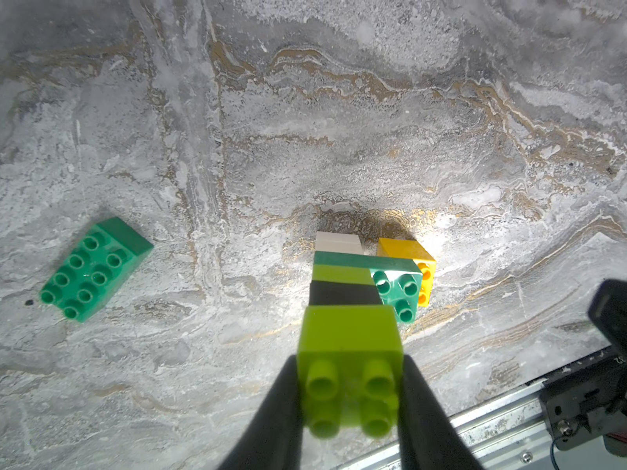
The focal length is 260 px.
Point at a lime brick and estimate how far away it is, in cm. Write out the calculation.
Pixel: (350, 353)
Edges: (298, 372), (401, 370)
Span in pixels = √((401 - 298)² + (372 - 370)²) = 103 px
True span ≈ 3.0 cm
Distance from the camera = focal length × true span / span in pixels = 260 × 3.0 / 103 = 7.6 cm
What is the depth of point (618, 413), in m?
0.257
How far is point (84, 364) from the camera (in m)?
0.210
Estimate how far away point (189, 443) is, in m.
0.238
